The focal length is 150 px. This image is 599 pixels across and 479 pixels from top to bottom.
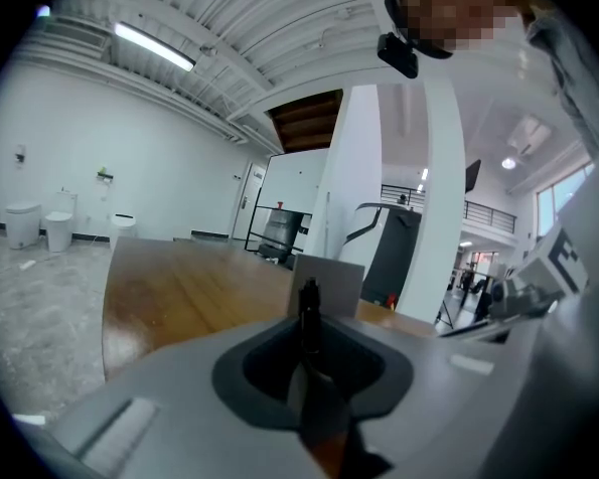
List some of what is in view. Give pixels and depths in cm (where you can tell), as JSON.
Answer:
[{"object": "black marker", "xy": [309, 310]}, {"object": "pen holder", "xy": [332, 284], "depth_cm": 12.9}]

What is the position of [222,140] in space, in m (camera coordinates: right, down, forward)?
(-1.539, -1.988, 2.563)

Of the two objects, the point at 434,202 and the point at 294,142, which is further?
the point at 294,142

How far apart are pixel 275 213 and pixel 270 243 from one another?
1.566 feet

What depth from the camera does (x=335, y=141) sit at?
3.966 feet

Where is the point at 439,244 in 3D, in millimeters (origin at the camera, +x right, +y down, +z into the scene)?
(718, 22, 612)

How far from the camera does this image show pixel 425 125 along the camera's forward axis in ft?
6.889

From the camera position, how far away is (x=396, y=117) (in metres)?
2.256

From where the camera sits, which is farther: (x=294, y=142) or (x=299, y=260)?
(x=294, y=142)

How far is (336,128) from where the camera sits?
3.973 ft

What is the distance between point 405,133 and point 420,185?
97.83 inches

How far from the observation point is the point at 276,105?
1.692m

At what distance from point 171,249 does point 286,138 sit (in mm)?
2571

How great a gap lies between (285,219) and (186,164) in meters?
2.048

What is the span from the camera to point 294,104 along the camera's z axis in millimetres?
1763

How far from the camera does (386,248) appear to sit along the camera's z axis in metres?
1.085

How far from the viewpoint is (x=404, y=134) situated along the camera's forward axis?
261.2 cm

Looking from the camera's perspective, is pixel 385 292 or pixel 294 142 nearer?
pixel 385 292
